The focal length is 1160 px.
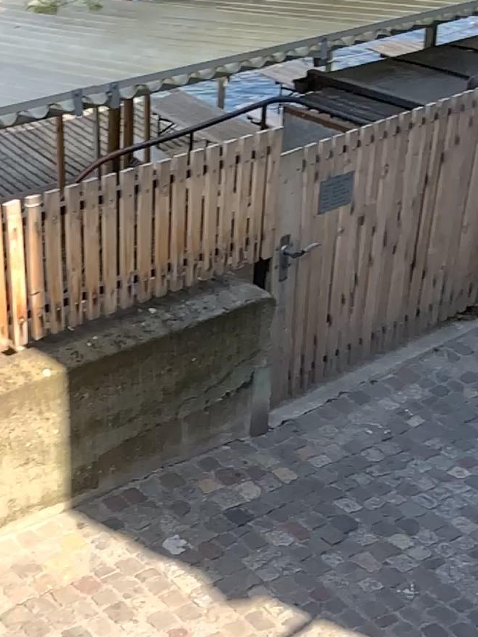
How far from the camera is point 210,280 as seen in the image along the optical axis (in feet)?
15.2

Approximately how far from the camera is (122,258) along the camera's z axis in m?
4.33

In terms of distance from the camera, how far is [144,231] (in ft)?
14.3

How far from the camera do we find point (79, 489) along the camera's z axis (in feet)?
14.9

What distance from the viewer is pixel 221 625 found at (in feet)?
13.1

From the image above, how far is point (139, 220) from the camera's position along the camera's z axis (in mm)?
4330

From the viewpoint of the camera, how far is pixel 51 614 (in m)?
3.96

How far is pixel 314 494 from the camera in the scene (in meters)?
4.77
